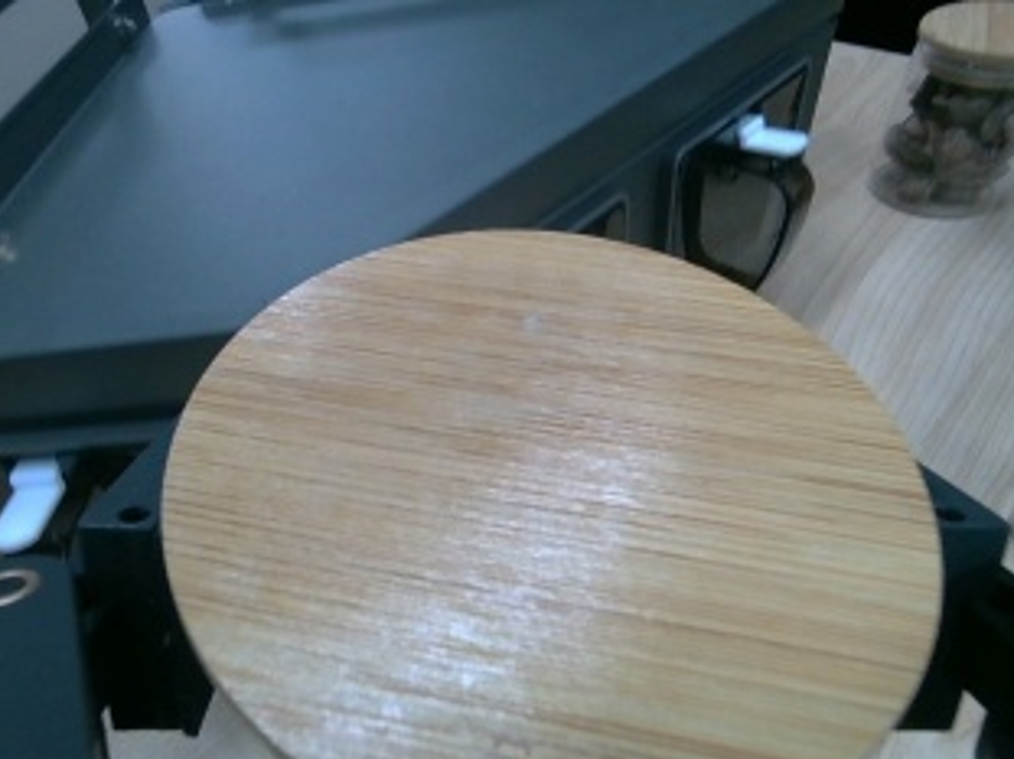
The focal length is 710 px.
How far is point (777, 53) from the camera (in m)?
0.241
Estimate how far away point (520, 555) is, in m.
0.063
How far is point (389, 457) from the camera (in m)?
0.070
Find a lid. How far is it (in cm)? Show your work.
Location: (549, 503)
Endpoints: (164, 506), (930, 506)
Apparent span = 930 - 164 = 766 px
Actual span ≈ 7.3 cm
Depth = focal length · actual span / apparent span = 710 · 7.3 / 766 = 6.8 cm
